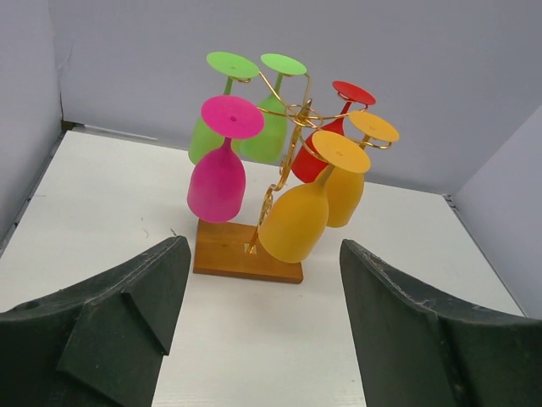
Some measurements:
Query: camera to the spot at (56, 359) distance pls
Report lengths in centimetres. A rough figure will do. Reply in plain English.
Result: I'd say 6 cm.
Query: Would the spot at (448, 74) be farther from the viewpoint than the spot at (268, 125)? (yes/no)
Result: Yes.
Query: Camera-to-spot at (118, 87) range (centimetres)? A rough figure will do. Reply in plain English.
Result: I'd estimate 75 cm.
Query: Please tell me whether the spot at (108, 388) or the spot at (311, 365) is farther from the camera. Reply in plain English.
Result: The spot at (311, 365).
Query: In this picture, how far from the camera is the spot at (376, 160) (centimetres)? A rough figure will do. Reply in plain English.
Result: Roughly 100 cm from the viewpoint.
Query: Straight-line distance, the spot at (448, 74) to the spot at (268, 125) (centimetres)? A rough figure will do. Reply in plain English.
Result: 54 cm
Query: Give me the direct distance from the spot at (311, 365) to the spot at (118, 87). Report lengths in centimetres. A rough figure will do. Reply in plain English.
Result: Roughly 71 cm in a straight line.
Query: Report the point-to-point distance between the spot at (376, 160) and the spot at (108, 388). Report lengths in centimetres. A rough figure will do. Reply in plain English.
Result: That's roughly 100 cm.
